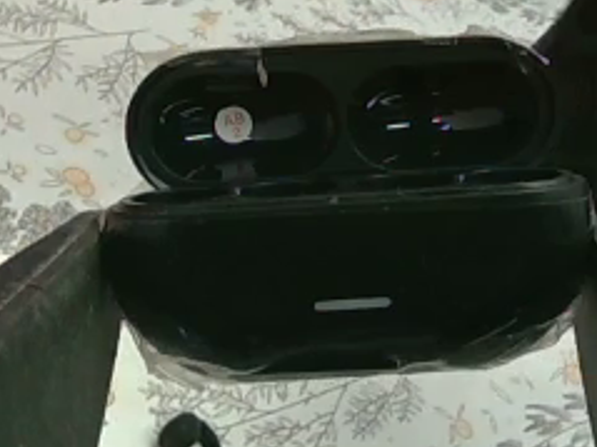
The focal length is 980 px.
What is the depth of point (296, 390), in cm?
41.1
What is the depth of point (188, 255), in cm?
12.7
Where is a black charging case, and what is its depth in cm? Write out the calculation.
Pixel: (358, 213)
Endpoints: (107, 212), (589, 201)
Size in pixels = √((589 − 107)² + (212 − 201)²) = 482 px
Actual size ≈ 6.4 cm
Distance from the camera = focal length × actual size ÷ size in pixels = 980 × 6.4 ÷ 482 = 13.0 cm
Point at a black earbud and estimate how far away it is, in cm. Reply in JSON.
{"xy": [186, 433], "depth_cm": 36.2}
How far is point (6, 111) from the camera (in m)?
0.431
